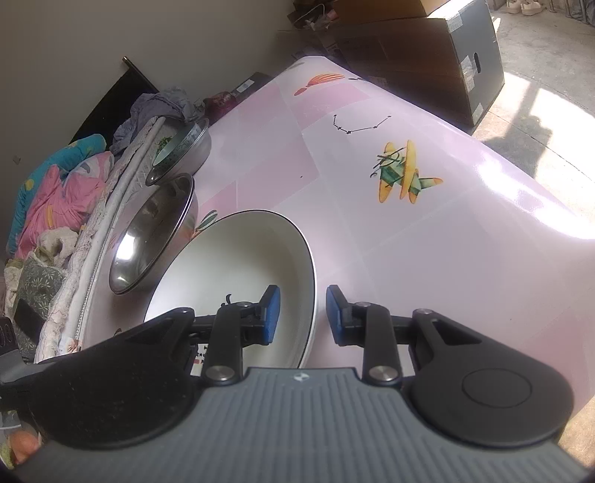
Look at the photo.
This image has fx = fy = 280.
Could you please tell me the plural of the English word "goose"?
Geese
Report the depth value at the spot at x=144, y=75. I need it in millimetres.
Around 1535 mm.
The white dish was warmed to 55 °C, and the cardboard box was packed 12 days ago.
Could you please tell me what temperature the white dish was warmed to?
55 °C
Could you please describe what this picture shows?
A black gripper with blue-tipped fingers is at the rim of a white dish on a pink patterned surface, with metal bowls, piled fabrics and cardboard boxes nearby.
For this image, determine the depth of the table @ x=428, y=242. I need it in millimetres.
Depth: 164 mm.
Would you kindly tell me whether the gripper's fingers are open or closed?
The gripper's fingers are open.
